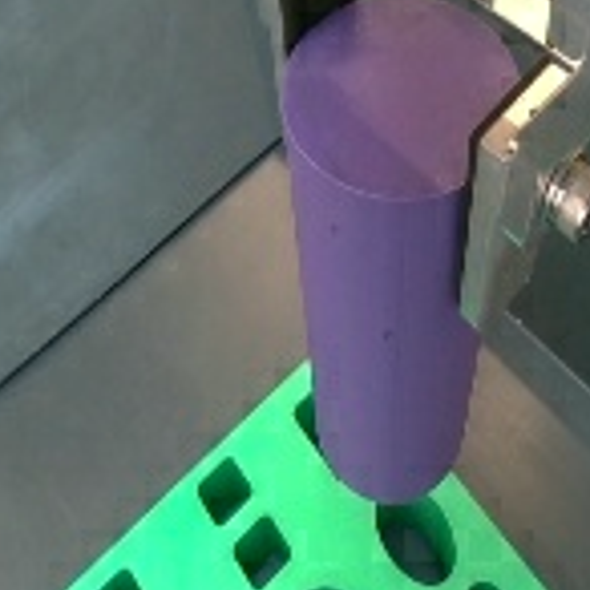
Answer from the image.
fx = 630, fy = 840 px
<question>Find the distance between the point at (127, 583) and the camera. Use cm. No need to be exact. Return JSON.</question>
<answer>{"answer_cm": 39}</answer>
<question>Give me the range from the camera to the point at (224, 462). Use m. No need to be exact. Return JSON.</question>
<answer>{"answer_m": 0.40}</answer>
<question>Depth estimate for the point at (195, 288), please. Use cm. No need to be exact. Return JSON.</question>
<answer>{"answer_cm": 53}</answer>
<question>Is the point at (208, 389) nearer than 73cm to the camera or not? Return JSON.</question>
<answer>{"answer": true}</answer>
